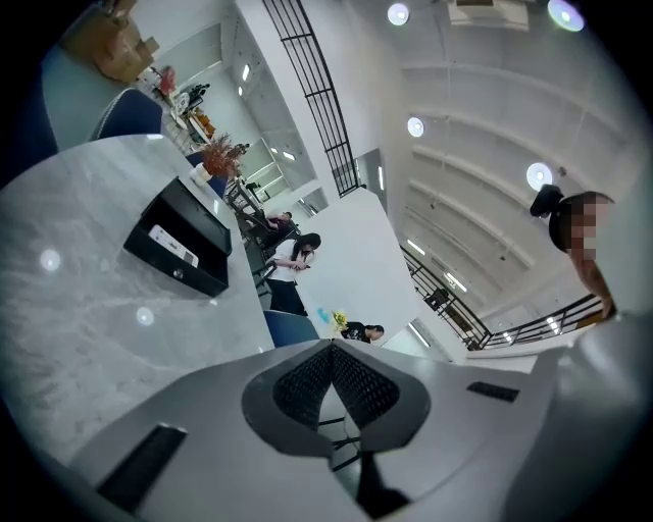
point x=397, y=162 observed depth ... 4.52 m.
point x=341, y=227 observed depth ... 3.53 m.
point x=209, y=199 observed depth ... 0.62 m.
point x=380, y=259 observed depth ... 3.00 m.
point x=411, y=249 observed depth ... 6.35 m.
